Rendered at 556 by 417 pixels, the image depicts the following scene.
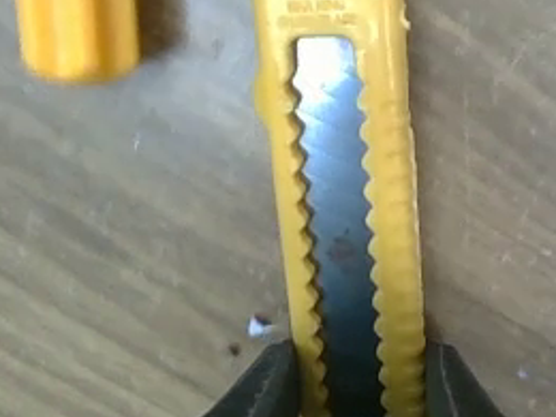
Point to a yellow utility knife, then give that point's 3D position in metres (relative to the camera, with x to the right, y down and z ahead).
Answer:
(343, 165), at (0.010, -0.006, 0.128)

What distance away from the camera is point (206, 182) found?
0.15 m

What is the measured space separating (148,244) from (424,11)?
63 mm

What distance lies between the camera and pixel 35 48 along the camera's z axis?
0.413 feet

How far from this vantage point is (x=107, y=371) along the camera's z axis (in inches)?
6.44

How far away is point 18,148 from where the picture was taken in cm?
15.2

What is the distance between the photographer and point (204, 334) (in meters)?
0.16

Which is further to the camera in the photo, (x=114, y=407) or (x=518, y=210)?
(x=114, y=407)

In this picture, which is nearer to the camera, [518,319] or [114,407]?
[518,319]

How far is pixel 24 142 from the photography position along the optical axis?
151mm

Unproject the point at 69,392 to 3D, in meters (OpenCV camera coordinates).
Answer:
(-0.040, 0.036, 0.167)

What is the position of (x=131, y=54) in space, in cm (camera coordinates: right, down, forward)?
(-2.1, -2.2, 12.9)

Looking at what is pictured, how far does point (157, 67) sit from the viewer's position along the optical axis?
141 millimetres

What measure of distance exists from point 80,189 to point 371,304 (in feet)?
0.18

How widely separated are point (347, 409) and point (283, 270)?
2.7 cm

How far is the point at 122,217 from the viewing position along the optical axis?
0.15m

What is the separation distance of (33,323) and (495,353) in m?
0.09
